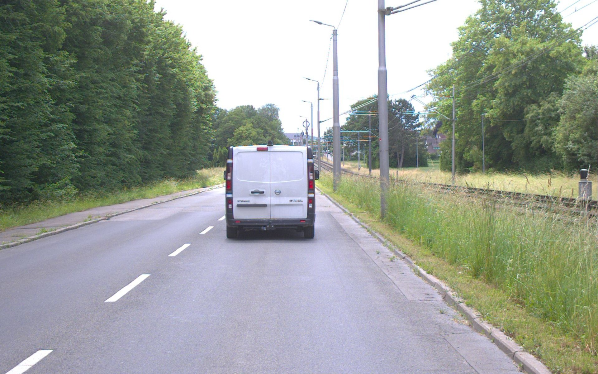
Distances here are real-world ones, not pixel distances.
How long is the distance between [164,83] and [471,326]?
60206 mm

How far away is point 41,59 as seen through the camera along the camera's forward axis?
3782 cm

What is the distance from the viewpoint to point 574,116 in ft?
260

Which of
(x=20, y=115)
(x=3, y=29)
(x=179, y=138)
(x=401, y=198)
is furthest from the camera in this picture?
(x=179, y=138)

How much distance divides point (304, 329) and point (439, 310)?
2024mm

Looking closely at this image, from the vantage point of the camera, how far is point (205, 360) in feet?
27.3

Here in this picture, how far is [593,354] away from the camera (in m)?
7.97

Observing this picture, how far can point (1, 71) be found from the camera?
33.1m

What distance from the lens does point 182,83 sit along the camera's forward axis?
253ft

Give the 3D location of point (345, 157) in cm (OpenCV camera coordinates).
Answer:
(256, -137, 5654)

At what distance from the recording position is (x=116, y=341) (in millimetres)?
9221

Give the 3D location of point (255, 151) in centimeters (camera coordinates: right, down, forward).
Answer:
(-81, -62, 2104)

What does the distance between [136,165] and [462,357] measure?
5842 cm

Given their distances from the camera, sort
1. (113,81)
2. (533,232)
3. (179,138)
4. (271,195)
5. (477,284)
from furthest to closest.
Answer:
(179,138)
(113,81)
(271,195)
(477,284)
(533,232)

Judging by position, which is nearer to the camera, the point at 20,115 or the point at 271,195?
the point at 271,195

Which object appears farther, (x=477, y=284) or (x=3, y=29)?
(x=3, y=29)

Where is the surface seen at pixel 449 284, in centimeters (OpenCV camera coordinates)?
(189, 124, 1324)

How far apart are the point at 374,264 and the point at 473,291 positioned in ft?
15.9

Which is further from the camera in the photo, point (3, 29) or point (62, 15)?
point (62, 15)

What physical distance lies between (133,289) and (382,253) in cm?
654

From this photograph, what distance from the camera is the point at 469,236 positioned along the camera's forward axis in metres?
15.8

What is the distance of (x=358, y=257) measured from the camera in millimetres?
17635

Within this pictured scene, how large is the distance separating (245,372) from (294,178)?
43.2 feet
